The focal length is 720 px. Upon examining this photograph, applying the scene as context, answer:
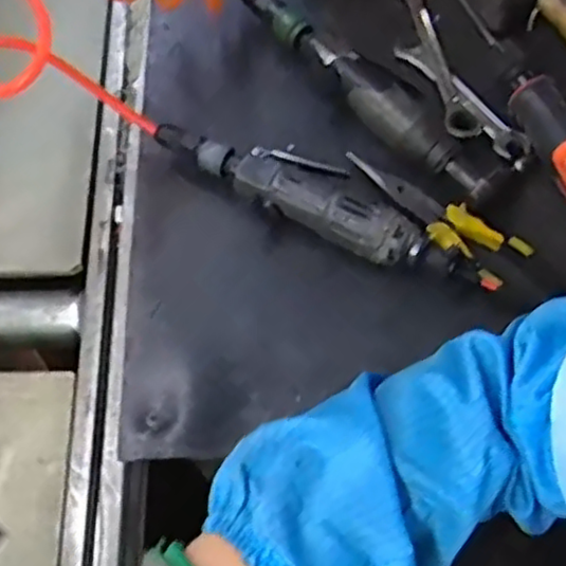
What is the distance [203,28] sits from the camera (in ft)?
2.210

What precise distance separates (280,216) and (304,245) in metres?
0.029

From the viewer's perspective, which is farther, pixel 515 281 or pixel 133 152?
pixel 133 152

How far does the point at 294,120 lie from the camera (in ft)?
2.068

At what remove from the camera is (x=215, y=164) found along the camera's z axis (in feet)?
1.902

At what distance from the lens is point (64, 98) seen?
2.118ft

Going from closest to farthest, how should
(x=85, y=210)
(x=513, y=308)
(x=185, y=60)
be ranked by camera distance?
(x=513, y=308) < (x=85, y=210) < (x=185, y=60)

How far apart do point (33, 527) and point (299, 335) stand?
23.4cm

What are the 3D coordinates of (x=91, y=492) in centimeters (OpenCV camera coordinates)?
(-13.8, 15.2, 50.8)

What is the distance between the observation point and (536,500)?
1.121 feet

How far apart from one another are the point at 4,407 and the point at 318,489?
314mm

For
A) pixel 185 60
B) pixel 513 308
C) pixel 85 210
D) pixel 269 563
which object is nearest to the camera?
pixel 269 563

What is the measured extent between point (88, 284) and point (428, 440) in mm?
343

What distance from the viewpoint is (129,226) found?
1.963ft

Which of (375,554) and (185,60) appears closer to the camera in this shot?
(375,554)

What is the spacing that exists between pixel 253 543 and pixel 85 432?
0.858 feet

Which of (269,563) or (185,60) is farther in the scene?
(185,60)

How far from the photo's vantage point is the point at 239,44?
2.173 ft

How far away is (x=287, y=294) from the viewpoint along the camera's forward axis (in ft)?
1.804

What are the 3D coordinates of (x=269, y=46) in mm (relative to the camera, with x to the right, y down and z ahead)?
(-11, -203, 647)

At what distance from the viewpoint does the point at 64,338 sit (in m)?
0.580

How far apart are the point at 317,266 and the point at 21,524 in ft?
0.941

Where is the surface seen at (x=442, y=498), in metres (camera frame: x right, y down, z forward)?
(0.075, 0.102, 0.327)
